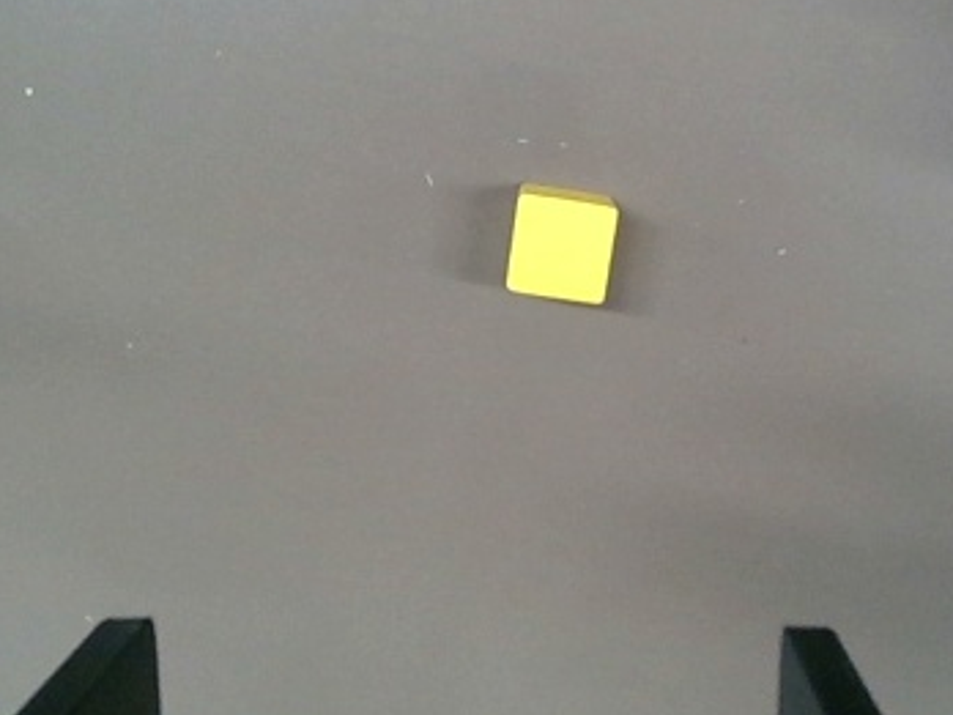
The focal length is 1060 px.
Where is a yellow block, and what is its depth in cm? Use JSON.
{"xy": [562, 228], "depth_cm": 51.9}
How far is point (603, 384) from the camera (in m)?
0.586
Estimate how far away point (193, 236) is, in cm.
57.6
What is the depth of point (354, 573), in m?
0.611
